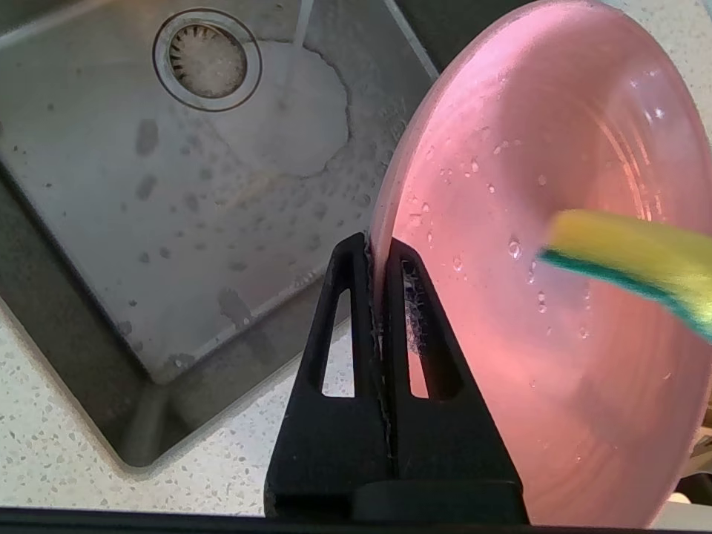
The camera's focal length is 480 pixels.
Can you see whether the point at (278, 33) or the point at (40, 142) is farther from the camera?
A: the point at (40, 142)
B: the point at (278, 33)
B
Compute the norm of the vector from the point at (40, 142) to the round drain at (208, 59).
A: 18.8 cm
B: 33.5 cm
A
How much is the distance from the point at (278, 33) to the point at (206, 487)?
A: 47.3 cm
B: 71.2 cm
A
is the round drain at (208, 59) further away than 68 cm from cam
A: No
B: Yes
A
